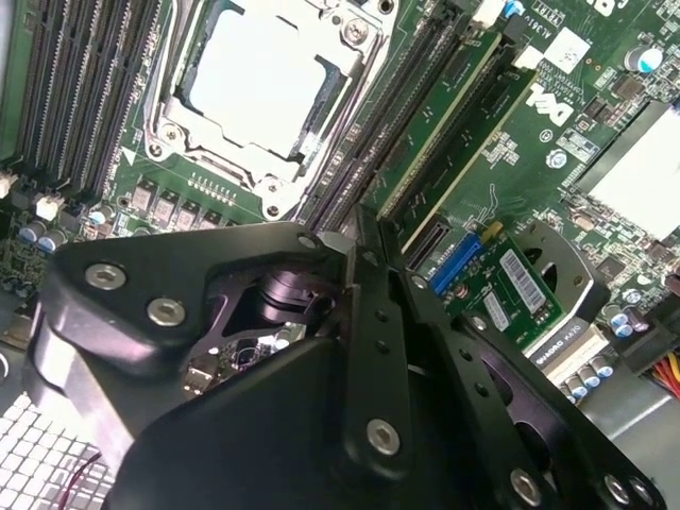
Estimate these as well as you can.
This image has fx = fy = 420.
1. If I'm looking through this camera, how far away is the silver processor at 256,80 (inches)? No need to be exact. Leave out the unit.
6
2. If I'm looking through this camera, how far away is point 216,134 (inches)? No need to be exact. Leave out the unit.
7
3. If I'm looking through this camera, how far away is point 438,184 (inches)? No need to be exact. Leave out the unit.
6
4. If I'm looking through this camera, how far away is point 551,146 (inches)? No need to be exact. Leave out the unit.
7
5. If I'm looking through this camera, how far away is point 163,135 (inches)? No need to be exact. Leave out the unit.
7
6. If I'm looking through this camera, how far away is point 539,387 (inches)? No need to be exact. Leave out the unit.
4
